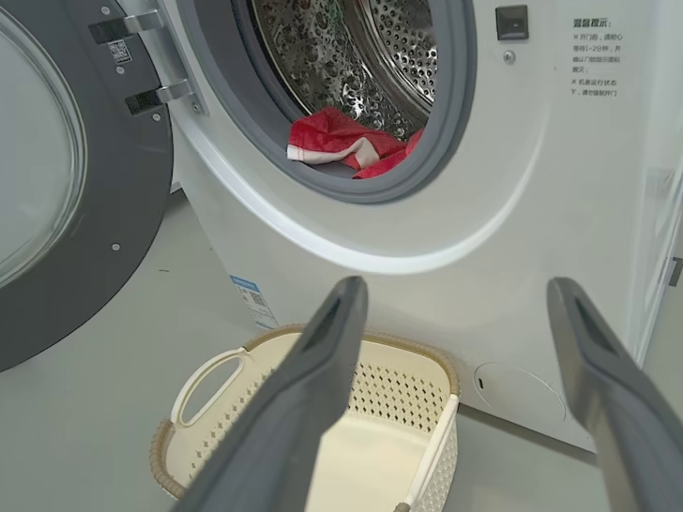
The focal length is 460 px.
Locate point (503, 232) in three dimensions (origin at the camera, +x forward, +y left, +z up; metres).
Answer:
(0.381, -0.137, 0.022)

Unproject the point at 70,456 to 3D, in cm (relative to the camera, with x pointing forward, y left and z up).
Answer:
(72.2, 38.0, -28.6)

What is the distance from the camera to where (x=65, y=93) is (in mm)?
494

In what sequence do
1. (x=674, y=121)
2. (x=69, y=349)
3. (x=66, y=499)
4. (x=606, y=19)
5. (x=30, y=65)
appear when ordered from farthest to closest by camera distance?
(x=69, y=349) > (x=66, y=499) > (x=30, y=65) > (x=674, y=121) > (x=606, y=19)

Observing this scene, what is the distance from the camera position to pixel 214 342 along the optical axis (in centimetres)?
87.9

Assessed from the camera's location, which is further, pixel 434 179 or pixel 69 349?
pixel 69 349

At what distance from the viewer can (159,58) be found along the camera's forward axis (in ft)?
1.765

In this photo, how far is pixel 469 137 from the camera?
37.3 cm

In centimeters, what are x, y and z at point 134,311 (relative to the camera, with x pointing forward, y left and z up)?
(104.7, 41.6, -11.7)

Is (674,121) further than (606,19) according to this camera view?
Yes

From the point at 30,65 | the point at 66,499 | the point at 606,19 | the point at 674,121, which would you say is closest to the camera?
the point at 606,19

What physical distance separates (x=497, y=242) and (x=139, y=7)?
1.383 ft

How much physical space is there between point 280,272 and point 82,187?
0.233m

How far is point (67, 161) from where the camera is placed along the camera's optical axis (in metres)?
0.514

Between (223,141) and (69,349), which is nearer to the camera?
(223,141)

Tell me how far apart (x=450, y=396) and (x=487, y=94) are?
10.89 inches

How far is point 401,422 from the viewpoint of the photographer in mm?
565

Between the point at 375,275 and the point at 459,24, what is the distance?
267 millimetres

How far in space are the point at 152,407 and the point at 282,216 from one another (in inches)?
15.48

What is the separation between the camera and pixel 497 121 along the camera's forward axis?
349 millimetres

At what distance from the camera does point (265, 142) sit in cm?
55.2

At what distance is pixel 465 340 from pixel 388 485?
7.37 inches

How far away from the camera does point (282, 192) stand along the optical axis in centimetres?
57.8
